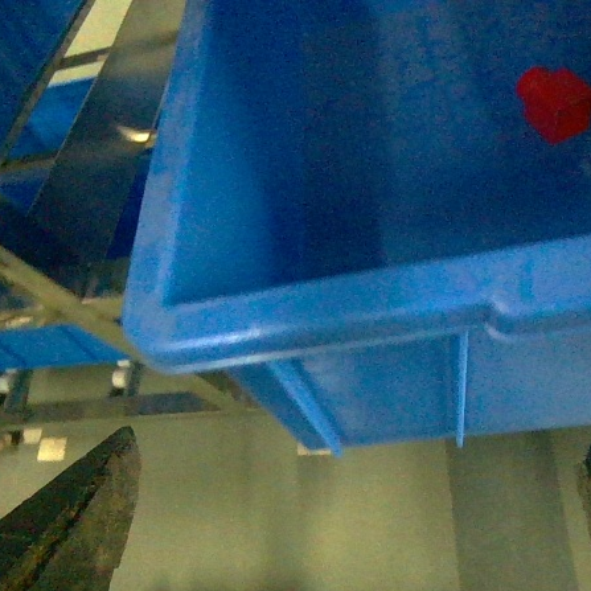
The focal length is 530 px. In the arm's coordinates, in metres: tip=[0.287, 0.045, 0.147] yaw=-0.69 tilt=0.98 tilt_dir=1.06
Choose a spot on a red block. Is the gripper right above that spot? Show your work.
Red block: pixel (557, 105)
Spot straight below the gripper: (426, 528)
Gap right in the image ≈ 0.112 m
Gap up in the image ≈ 0.282 m
Image right, in the arm's axes = (cos(yaw), sin(yaw)) = (cos(-0.69), sin(-0.69)) = (0.771, -0.637)
Image up, in the arm's axes = (-sin(yaw), cos(yaw)) = (0.637, 0.771)
Move = gap right · image right + gap up · image up = 0.112 · (0.771, -0.637) + 0.282 · (0.637, 0.771) = (0.266, 0.146) m
New position = tip + move = (0.287, 0.045) + (0.266, 0.146) = (0.553, 0.191) m
Length of the move = √(0.266² + 0.146²) = 0.303 m
Lined up (within 0.02 m)? 0.303 ≥ 0.02, so no
